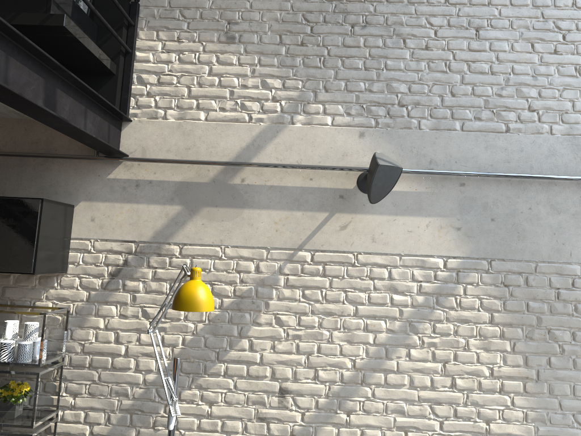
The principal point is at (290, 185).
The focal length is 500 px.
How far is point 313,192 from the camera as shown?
3133mm

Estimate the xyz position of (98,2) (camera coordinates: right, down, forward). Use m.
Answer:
(-1.24, -1.18, 3.24)

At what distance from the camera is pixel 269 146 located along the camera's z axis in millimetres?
3185

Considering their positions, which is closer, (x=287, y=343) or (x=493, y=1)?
(x=287, y=343)

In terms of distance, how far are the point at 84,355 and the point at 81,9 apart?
6.82ft

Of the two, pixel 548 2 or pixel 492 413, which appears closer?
pixel 492 413

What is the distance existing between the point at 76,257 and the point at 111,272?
24 centimetres

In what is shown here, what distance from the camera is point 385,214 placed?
3098mm

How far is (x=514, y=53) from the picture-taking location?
3.22m

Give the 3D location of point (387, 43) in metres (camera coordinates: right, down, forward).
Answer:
(0.63, -0.92, 3.25)

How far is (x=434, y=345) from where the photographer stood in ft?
9.78

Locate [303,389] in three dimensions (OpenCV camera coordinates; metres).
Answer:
(0.08, 1.21, 2.97)

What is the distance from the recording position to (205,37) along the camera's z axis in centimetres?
330

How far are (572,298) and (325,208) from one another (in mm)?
1558

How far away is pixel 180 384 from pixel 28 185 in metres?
1.58

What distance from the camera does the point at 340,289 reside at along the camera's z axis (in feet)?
10.00

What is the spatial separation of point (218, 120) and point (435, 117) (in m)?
1.38

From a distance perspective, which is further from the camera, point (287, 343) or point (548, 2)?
point (548, 2)

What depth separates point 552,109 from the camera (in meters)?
3.16

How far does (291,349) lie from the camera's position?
9.85 feet

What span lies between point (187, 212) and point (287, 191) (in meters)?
0.64
